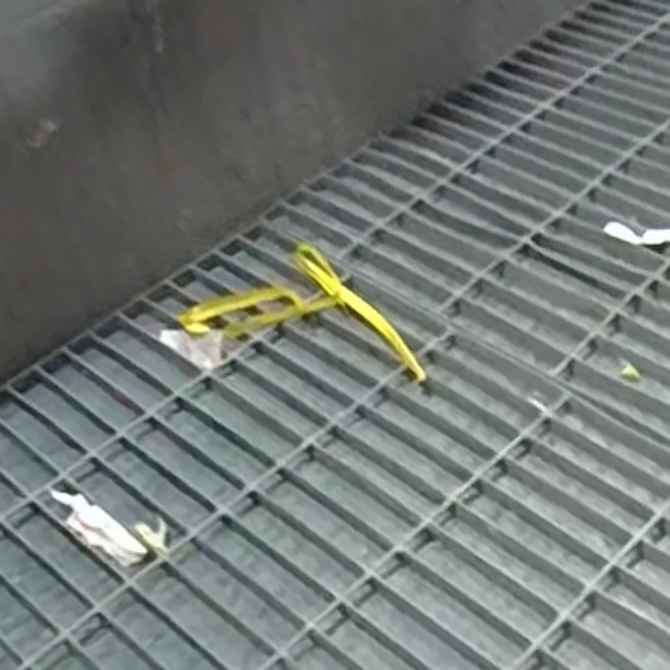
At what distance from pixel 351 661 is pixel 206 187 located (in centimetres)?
70.0

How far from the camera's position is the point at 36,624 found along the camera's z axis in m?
1.16

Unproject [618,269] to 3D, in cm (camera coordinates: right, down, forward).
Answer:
(38.3, -8.8, 147.3)

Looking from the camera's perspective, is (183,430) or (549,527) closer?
(549,527)

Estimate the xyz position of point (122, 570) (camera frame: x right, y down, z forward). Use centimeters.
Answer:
(-23.0, 25.5, 119.0)

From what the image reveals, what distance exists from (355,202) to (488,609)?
0.70 m

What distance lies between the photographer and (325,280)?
1493 mm

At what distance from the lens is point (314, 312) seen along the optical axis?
1.43 m

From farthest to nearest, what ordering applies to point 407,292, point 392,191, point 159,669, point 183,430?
point 392,191, point 407,292, point 183,430, point 159,669

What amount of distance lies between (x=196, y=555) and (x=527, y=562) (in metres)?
0.36

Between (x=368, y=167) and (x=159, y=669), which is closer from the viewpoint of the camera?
(x=159, y=669)

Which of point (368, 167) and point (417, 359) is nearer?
point (417, 359)

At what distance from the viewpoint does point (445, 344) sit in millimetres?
1392

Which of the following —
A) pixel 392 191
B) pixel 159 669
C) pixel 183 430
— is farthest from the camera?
pixel 392 191

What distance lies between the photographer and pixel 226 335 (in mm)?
1454

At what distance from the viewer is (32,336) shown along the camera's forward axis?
1404 millimetres

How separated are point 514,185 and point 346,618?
2.620 ft

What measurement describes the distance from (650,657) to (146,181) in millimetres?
859

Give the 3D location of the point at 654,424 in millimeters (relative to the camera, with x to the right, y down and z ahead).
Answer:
(380, 106, 1288)

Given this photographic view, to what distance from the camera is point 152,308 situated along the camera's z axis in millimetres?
1478

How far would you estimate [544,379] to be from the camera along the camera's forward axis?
1338 millimetres

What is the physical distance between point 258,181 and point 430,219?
261mm

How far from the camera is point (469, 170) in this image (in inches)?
66.13
